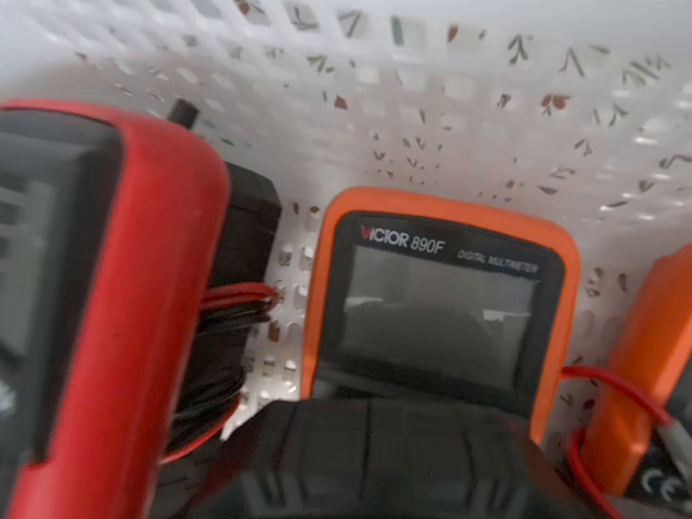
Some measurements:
Please give distance of the spot at 61,401 from the spot at 70,407. Give it in centimeters.
around 0.2 centimeters

How far into the scene is the spot at 70,407, counting from the camera, in centimeters?
around 8.6 centimeters

5 centimeters — is the spot at 214,516 closer than that to the camera?
nope

